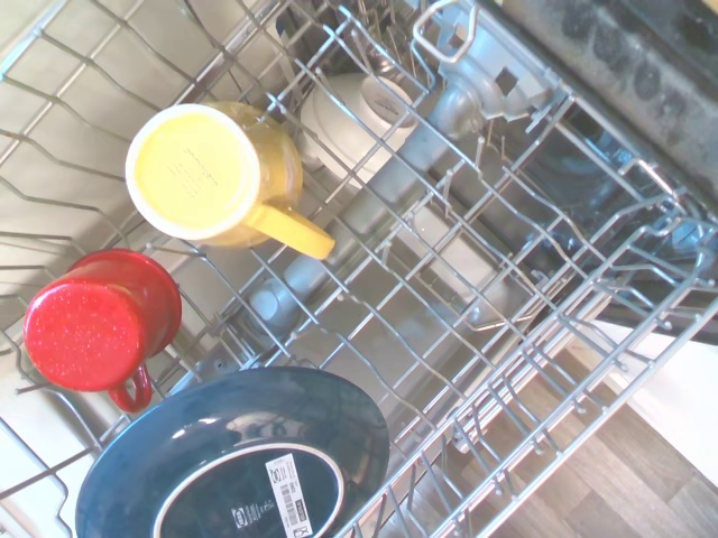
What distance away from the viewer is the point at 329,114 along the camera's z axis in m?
0.533

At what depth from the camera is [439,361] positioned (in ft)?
1.762

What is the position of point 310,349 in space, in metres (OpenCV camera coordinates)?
(-0.047, 0.061, 0.537)

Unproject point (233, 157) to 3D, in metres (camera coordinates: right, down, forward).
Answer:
(-0.081, -0.069, 0.404)

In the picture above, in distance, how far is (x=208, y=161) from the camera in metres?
0.406

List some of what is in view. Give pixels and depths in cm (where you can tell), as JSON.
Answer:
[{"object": "yellow mug", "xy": [213, 175], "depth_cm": 40.7}, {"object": "dark blue plate", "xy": [236, 460]}, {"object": "white bowl", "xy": [359, 111], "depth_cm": 52.2}, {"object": "red mug", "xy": [100, 319]}]

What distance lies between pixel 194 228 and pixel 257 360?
16.1cm

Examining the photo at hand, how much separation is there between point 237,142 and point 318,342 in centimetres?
19.3

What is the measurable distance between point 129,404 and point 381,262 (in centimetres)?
21.0

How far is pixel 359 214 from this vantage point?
517 millimetres

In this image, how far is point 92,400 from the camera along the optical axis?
1.800ft

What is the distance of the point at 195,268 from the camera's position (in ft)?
1.814

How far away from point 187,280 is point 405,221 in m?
0.187

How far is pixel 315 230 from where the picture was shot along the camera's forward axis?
1.558 ft

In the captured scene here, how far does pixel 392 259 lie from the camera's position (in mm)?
526
